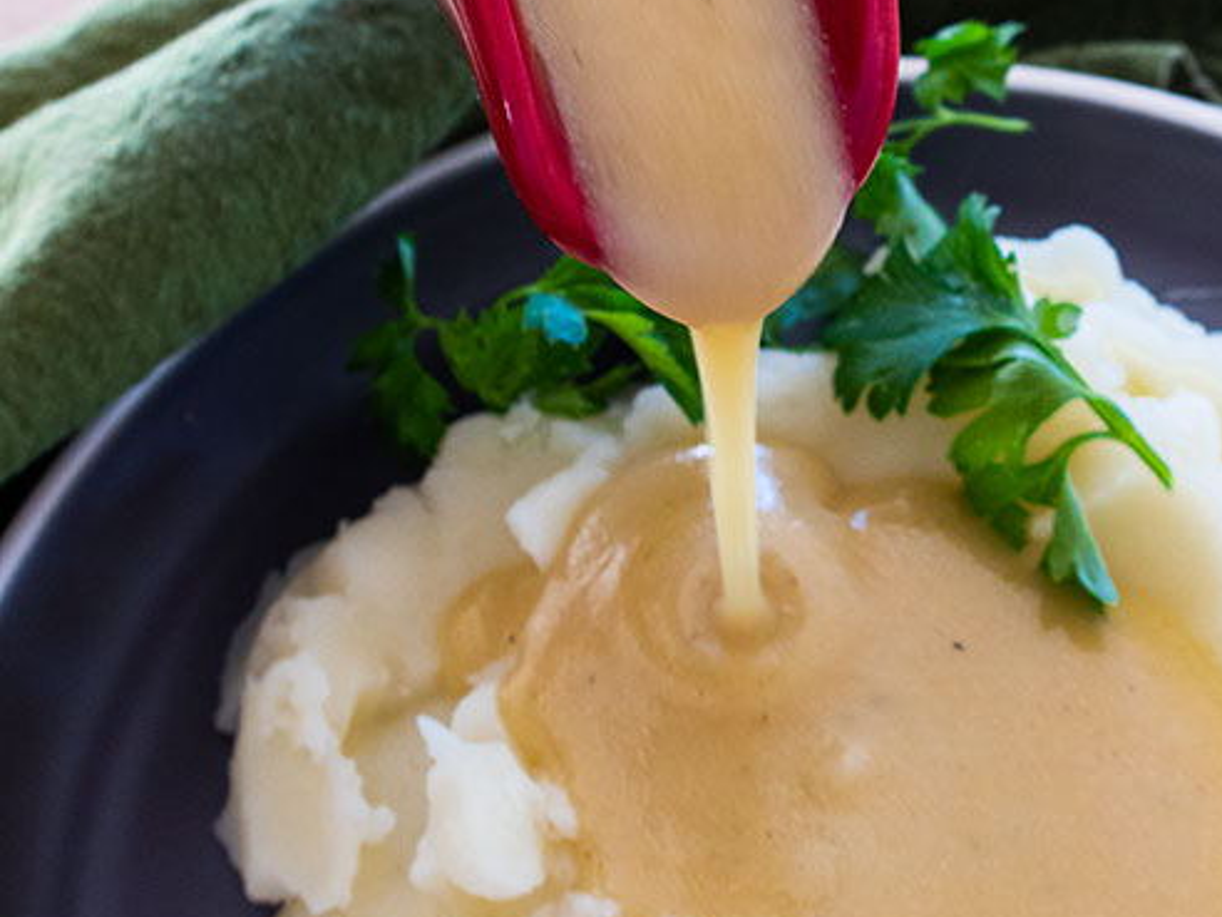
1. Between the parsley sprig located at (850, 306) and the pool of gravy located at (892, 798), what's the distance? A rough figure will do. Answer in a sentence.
The vector from the parsley sprig located at (850, 306) to the pool of gravy located at (892, 798) has a length of 0.08 m.
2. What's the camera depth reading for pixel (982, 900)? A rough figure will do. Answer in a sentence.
By my estimate, pixel (982, 900) is 0.38 m from the camera.
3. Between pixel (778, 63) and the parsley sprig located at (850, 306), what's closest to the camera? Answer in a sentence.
Looking at pixel (778, 63) and the parsley sprig located at (850, 306), what sits nearer the lens is pixel (778, 63).
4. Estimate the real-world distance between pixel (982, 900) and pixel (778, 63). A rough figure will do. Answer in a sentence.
The real-world distance between pixel (982, 900) and pixel (778, 63) is approximately 0.11 m.
